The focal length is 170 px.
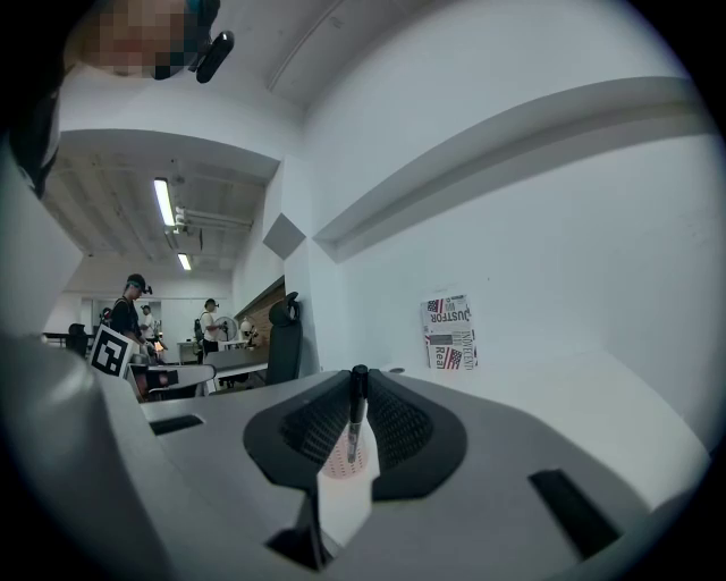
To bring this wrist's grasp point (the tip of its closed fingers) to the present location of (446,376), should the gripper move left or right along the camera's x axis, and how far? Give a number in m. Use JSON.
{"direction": "right", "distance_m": 0.281}

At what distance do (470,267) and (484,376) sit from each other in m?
0.362

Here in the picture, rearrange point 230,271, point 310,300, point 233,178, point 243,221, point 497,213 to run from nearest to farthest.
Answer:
point 497,213 < point 310,300 < point 233,178 < point 243,221 < point 230,271

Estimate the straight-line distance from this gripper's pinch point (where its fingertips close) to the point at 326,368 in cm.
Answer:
84.9

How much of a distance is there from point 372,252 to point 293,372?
68.1cm

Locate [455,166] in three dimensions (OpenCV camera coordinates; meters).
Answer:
(0.349, -0.464, 0.531)

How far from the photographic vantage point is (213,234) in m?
3.010

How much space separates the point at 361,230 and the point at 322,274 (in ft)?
1.078

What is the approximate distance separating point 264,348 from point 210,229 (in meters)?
3.091

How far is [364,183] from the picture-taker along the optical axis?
0.670 m

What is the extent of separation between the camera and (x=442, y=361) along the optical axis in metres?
0.566

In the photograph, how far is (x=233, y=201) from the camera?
7.959 feet

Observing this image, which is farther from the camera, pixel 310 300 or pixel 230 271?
pixel 230 271

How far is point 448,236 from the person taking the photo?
0.587m

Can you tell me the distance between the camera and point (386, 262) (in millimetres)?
789

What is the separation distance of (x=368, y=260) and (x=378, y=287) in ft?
0.509

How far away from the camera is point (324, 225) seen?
2.859ft

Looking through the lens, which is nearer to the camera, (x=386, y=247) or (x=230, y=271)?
(x=386, y=247)

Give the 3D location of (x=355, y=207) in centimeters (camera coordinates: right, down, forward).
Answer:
(-3.9, -36.9, 74.6)

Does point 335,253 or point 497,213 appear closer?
point 497,213

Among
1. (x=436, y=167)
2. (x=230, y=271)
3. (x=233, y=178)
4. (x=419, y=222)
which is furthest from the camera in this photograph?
(x=230, y=271)

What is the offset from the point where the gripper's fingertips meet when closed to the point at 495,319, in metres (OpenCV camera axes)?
(0.434, 0.052, 0.369)

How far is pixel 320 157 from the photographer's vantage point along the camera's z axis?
958 mm

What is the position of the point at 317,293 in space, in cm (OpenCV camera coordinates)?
(-25.8, 3.3, 92.1)

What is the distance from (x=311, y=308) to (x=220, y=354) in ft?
4.697

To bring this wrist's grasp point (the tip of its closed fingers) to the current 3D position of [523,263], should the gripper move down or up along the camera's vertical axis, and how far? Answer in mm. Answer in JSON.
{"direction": "up", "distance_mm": 126}

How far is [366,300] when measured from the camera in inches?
34.36
